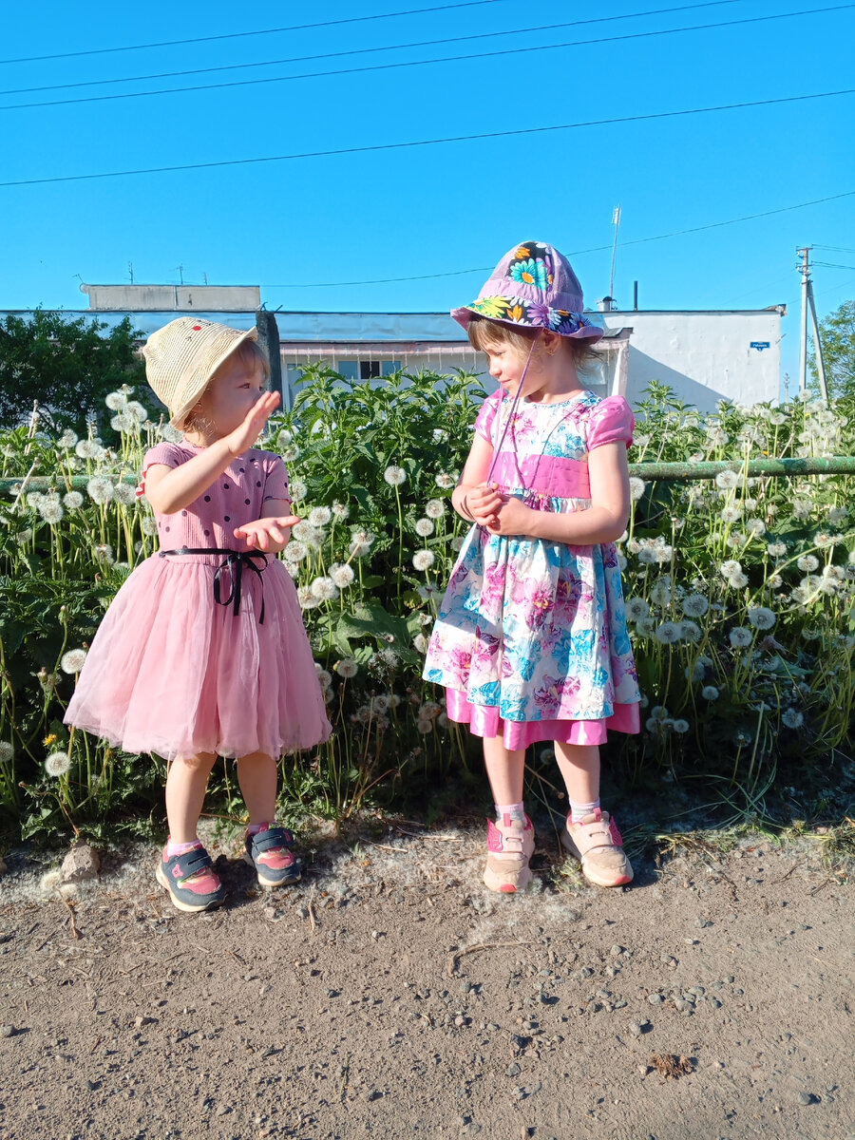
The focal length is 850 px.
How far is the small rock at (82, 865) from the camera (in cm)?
226.6
